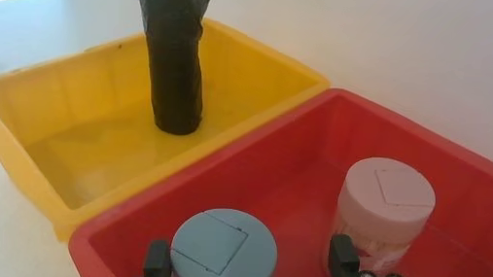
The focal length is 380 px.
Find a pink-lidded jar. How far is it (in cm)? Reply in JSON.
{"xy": [385, 201], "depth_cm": 20.3}
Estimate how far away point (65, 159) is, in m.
0.331
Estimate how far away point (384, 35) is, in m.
0.333
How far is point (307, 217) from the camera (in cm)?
29.4
